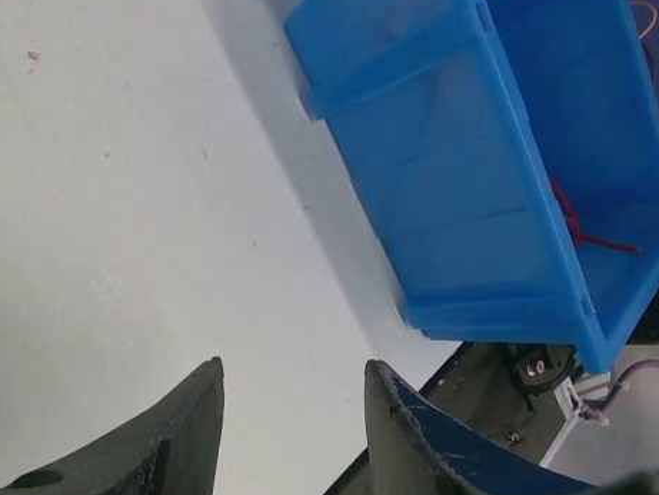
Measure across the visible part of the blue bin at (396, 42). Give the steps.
Real size ≈ 18.1 cm
Edge pixels: (356, 190), (656, 106)
Size in the image = sqrt((656 - 356)^2 + (190 - 106)^2) = 312 px
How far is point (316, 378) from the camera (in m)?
0.304
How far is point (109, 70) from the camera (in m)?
0.243
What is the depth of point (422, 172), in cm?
28.6
